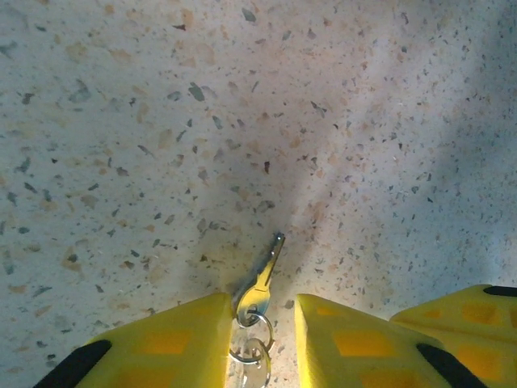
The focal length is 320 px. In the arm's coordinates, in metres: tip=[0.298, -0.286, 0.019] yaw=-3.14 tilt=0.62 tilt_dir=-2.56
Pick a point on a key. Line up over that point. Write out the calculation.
Key: pixel (255, 298)
Spot straight below the gripper: (251, 299)
Error right in the picture ≈ 0.001 m
Error up in the picture ≈ 0.000 m
Picture right, in the arm's axes = (cos(yaw), sin(yaw)) = (cos(-3.14), sin(-3.14)) = (-1.000, -0.002)
Picture up, in the arm's axes = (-sin(yaw), cos(yaw)) = (0.002, -1.000)
Move = error right × picture right + error up × picture up = 0.001 × (-1.000, -0.002) + 0.000 × (0.002, -1.000) = (-0.001, 0.000) m
Goal = tip + move = (0.298, -0.286) + (-0.001, 0.000) = (0.297, -0.286) m
Distance to move = √((-0.001)² + 0.000²) = 0.001 m
Lined up already (within 0.02 m)? 0.001 < 0.02, so yes
